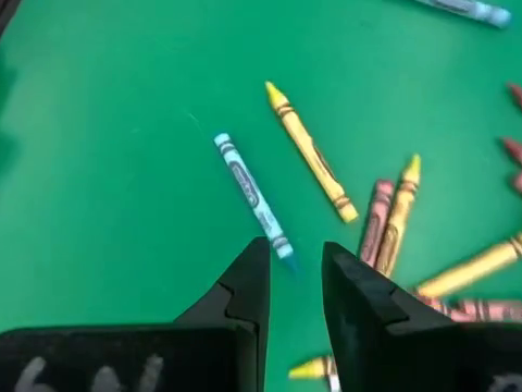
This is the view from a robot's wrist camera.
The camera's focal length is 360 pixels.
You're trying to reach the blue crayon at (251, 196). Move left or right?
Easy: left.
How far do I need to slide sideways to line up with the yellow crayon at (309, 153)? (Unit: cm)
About 1.6 centimeters to the right.
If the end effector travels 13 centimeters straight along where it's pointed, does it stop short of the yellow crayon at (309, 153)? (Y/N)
N
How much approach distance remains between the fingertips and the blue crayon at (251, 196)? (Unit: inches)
I'd say 3.6 inches.
